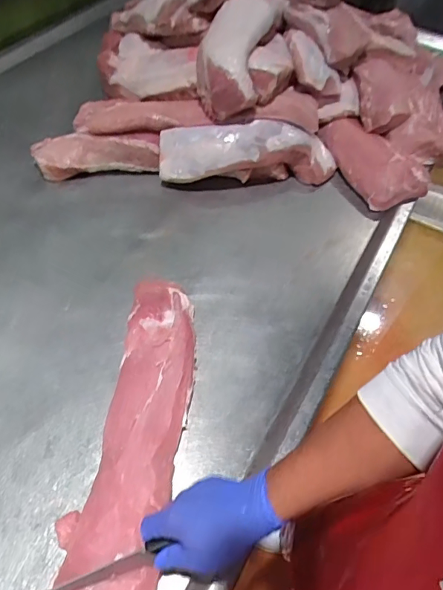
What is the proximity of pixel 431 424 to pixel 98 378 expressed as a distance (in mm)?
485

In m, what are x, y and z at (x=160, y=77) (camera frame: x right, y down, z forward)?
(-0.134, -0.479, 0.998)

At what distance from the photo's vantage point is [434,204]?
190.0 centimetres

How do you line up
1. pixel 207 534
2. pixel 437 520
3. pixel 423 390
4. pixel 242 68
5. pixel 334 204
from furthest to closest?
pixel 334 204, pixel 242 68, pixel 207 534, pixel 423 390, pixel 437 520

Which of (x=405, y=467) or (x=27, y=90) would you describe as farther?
(x=27, y=90)

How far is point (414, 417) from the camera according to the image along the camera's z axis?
40.6 centimetres

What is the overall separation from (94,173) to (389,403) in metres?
0.789

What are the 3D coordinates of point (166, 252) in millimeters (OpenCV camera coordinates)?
(-105, -82, 869)

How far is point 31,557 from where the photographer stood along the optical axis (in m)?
0.559

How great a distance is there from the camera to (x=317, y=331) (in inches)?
30.14

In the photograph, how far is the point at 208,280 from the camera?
2.717 ft

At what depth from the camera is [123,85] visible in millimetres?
1050

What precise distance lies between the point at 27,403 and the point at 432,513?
0.590 m

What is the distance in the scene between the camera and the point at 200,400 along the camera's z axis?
691 millimetres

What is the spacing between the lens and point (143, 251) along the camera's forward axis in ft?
2.847

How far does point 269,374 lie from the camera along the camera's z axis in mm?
713

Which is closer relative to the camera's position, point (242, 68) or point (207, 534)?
point (207, 534)

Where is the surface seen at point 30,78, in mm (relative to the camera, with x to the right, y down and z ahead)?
(-486, -552, 1154)

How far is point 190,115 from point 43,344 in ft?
1.794

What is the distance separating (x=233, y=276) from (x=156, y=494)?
1.302 feet

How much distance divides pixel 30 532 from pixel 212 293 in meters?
0.449

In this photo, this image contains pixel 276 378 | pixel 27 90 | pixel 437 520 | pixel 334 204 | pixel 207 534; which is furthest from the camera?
pixel 27 90

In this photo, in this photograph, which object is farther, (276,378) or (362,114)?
(362,114)
